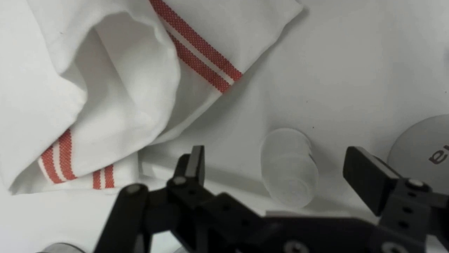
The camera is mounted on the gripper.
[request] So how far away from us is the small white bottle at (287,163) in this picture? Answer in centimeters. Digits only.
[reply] 17.5
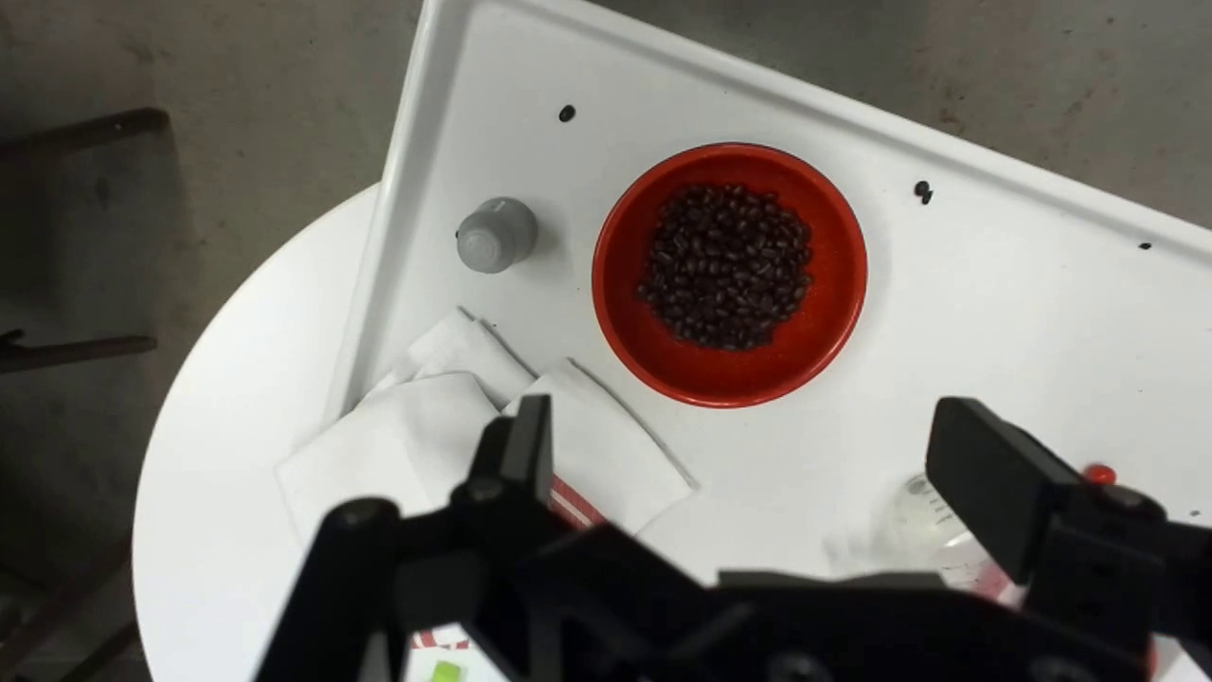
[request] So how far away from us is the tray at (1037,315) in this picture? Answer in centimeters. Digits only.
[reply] 46.0
